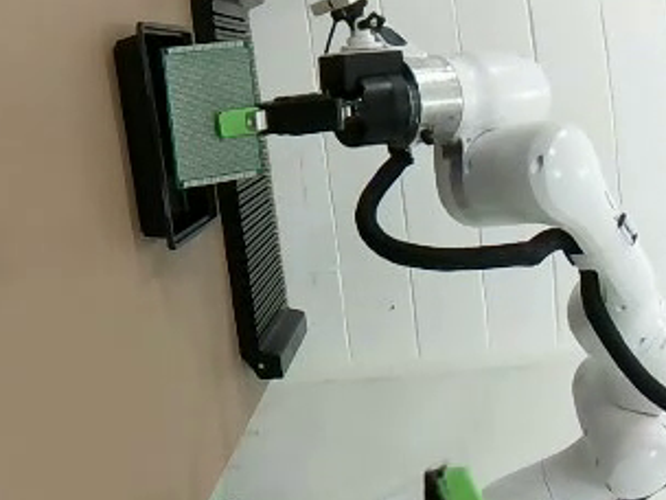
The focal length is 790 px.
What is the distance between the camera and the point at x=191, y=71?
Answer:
25.1 inches
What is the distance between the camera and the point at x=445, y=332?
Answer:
84.0 inches
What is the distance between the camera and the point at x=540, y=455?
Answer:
84.0 inches
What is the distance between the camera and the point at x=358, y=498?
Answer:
88.3 inches
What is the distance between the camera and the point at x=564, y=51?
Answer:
75.7 inches
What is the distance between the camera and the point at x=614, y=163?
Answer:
77.3 inches
